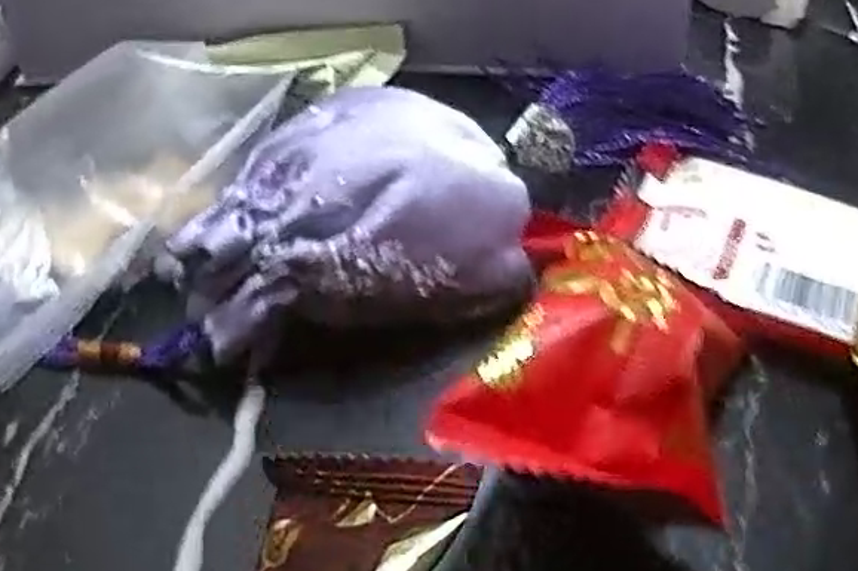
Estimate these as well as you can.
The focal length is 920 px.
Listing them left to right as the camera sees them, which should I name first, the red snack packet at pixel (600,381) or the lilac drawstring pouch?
The lilac drawstring pouch
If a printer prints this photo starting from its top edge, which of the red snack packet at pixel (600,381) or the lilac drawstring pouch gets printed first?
The lilac drawstring pouch
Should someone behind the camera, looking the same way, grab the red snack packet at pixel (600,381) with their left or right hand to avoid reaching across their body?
Right
